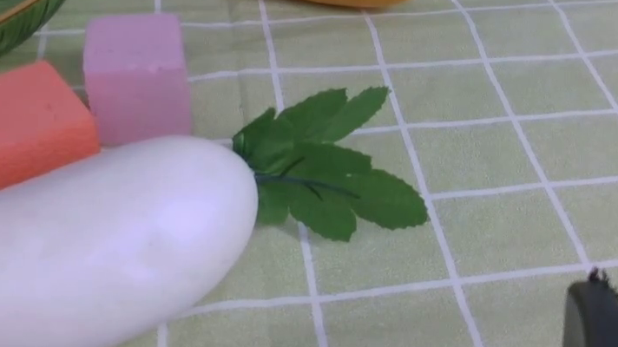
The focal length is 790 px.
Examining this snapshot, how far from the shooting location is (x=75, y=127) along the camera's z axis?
0.266 m

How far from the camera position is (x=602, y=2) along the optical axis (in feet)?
1.279

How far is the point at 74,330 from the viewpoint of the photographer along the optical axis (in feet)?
0.718

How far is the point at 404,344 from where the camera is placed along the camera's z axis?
0.811 feet

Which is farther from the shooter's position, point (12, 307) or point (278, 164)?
point (278, 164)

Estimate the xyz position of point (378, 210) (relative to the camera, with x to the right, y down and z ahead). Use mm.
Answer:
(23, 13, 266)

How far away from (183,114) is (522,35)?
16.8 cm

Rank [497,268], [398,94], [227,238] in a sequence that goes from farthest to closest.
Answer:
[398,94]
[497,268]
[227,238]

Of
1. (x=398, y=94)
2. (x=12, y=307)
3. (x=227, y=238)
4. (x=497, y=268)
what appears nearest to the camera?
(x=12, y=307)

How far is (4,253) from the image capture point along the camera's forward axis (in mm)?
205

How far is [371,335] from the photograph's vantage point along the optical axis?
0.250 m

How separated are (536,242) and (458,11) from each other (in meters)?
0.147

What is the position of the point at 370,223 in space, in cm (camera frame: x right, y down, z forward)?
(2.2, 1.8, 28.2)

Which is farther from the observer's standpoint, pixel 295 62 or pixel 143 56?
pixel 295 62

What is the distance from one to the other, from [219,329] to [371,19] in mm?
182

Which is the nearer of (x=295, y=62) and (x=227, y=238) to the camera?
(x=227, y=238)

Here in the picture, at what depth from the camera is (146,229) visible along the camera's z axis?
217 mm

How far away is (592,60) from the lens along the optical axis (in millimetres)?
355

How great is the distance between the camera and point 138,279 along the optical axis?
220 millimetres

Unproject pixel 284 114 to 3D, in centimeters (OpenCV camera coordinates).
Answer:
(-0.8, -1.9, 24.9)

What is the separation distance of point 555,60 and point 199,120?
0.164 meters

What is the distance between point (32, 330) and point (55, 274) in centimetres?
1.6

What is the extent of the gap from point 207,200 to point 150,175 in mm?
17
